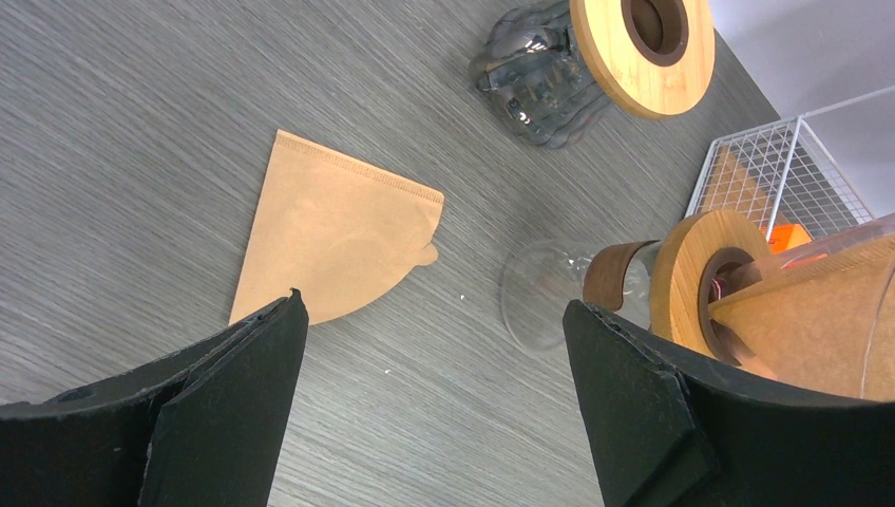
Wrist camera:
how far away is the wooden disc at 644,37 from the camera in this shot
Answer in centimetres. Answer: 28.5
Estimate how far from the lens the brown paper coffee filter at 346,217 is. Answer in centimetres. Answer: 27.8
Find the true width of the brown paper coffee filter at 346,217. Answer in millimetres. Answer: 96
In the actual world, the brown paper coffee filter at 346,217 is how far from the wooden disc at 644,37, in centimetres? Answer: 21.7
